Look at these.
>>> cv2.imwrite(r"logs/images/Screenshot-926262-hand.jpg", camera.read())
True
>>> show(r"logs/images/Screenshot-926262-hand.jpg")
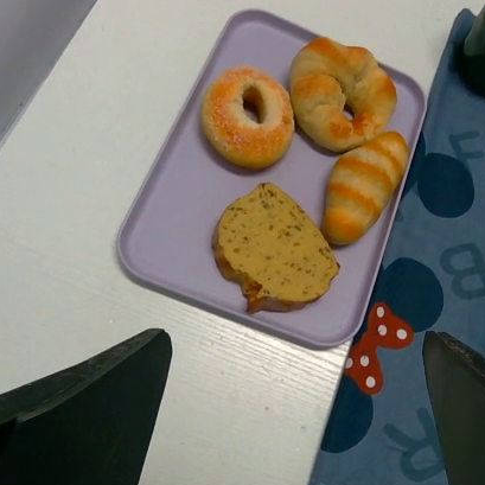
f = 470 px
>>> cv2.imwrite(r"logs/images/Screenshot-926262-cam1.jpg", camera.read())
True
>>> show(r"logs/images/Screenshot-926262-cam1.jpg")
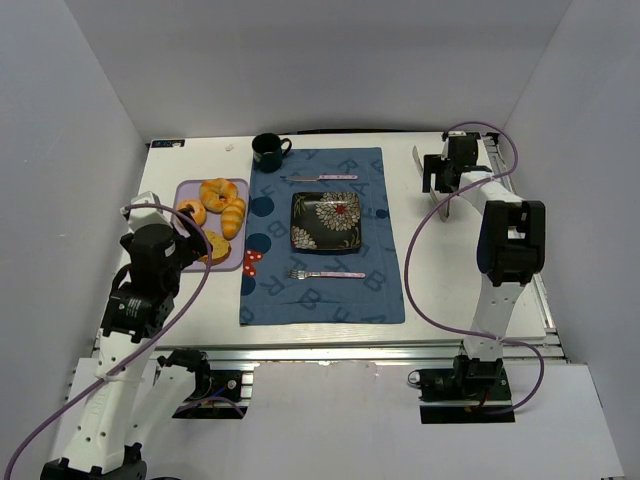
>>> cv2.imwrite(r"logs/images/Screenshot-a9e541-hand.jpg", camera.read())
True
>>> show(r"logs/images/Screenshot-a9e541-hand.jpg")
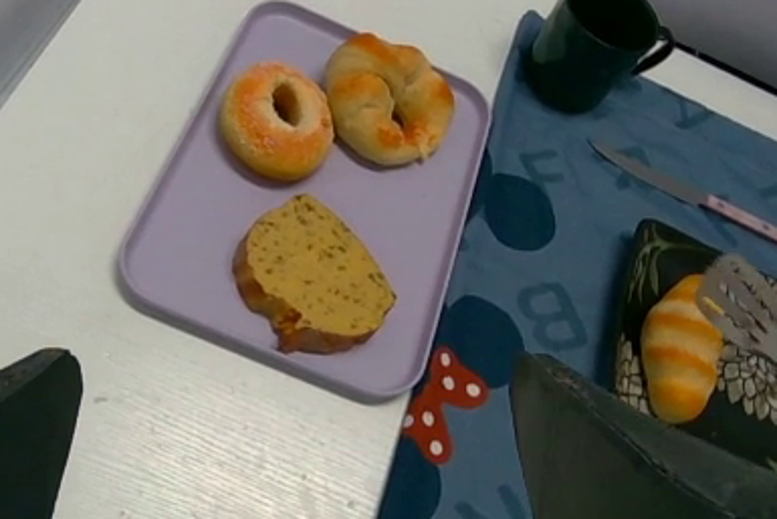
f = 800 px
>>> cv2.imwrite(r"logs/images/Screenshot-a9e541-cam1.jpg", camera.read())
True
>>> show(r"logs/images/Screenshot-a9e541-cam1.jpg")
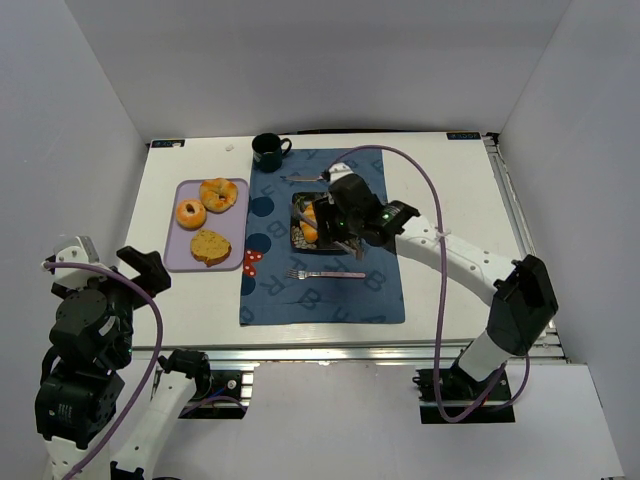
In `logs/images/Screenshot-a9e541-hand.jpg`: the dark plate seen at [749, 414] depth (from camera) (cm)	60.2
